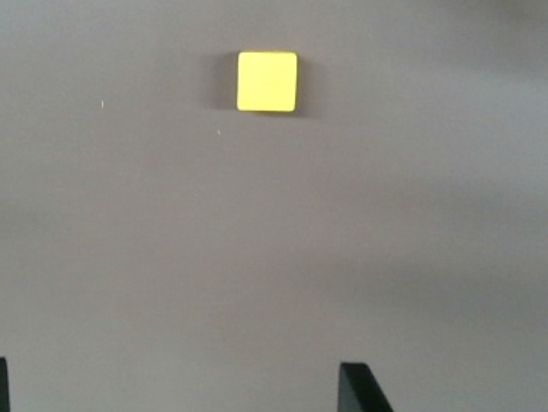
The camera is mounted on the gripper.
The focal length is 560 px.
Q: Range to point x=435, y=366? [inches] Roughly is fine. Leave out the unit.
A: 24
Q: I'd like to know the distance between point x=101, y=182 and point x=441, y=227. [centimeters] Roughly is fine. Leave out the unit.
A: 34
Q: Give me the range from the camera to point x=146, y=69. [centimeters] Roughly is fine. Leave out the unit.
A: 52
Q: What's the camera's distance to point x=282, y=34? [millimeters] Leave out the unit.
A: 515
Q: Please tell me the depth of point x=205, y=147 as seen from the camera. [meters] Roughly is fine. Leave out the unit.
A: 0.54
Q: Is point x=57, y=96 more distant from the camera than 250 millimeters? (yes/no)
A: yes
